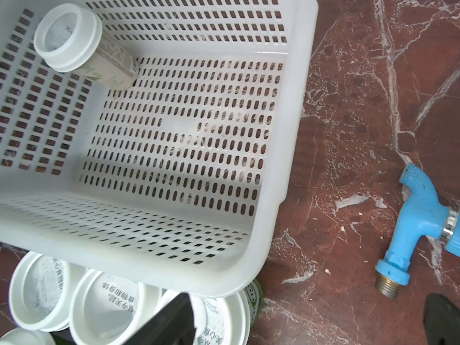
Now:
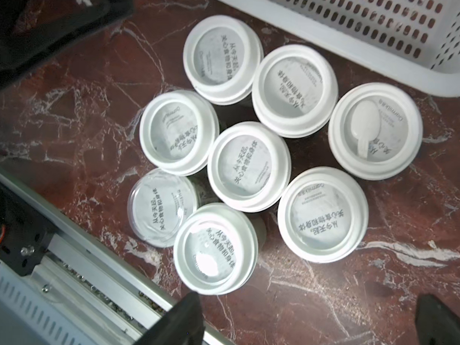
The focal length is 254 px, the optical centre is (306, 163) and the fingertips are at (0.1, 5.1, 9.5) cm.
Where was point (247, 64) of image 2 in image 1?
[67, 289]
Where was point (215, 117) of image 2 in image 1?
out of view
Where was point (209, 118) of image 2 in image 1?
out of view
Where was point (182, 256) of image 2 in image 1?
out of view
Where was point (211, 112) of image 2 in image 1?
out of view
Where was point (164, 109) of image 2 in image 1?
out of view
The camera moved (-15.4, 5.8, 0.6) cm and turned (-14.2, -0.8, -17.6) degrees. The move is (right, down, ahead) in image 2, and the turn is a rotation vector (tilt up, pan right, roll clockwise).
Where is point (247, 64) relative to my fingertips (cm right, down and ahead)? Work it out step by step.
Match in image 1: (67, 289)
Lens distortion: small
Without the rotation = (67, 289) rotated by (14.2, 0.8, 17.6) degrees = (70, 148)
Parallax in x = 70 - 247 = -177 px
Pixels from centre = 70 - 306 = -236 px
Depth = (focal length * move right - pixels from centre * move ahead) / parallax = (254 * (-15.4) - (-236) * 0.6) / (-177) = (-3911.6 - (-141.6)) / (-177) = -3770 / (-177) = 21.3 cm
Right of the camera: about -5.0 cm
Down from the camera: about -7.7 cm
From the fingertips = (right, down, depth) - fingertips = (-5.0, -7.7, 21.3) - (0.1, 5.1, 9.5) = (-5.1, -12.8, 11.8) cm
If I closed now, would that point be between the fingertips? no
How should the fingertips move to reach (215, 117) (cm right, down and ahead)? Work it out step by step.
Match in image 1: out of view, so can't triangulate
Depth by eye: about 23.0 cm
Right of the camera: about -8.2 cm
Down from the camera: about -3.9 cm
From the fingertips = (right, down, depth) - fingertips = (-8.2, -3.9, 23.0) - (0.1, 5.1, 9.5) = (-8.3, -9.0, 13.5) cm
If I closed now, would that point be between the fingertips? no
